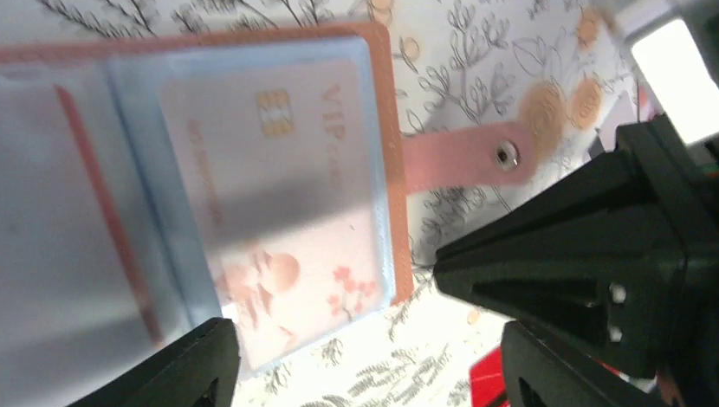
How far is pixel <171, 235> away from pixel <0, 284>? I need it in centimeters. Tell me briefly.

Looks like 3.3 cm.

How far is pixel <446, 155> away from pixel <581, 96>? I need it in centimeters. Tell me briefly.

Looks like 10.1 cm.

How far is the white card located at <273, 195> away from pixel <618, 251>? I need it in centimeters. Tell me briefly.

Looks like 9.7 cm.

How far is pixel <92, 324> away from pixel <317, 152>? I need it in centimeters. Tell me briefly.

Looks like 7.1 cm.

Depth estimate for the white card located at <273, 195>, please. I need it in centimeters. Answer in a sentence.

The white card located at <273, 195> sits about 10.6 cm away.

the depth at pixel <581, 96>? I need it in centimeters. Tell me briefly.

Looks like 19.6 cm.

